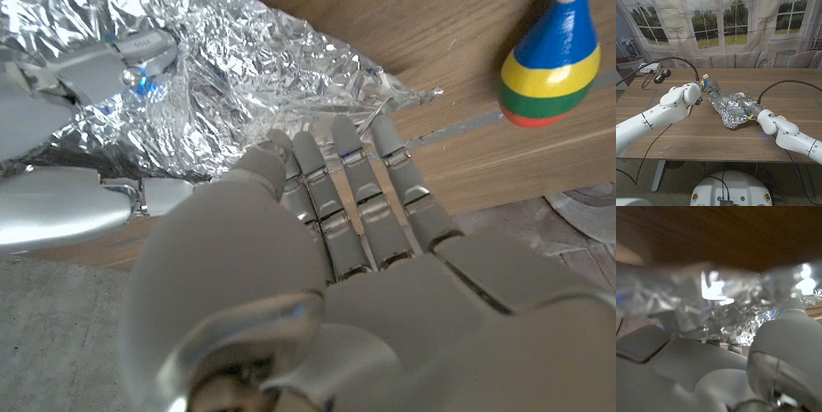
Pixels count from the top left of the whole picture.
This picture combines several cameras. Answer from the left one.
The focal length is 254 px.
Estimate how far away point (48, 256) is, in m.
0.595
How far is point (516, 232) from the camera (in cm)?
44.0
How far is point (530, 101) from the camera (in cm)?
17.9
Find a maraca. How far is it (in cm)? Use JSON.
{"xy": [551, 63], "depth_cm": 16.3}
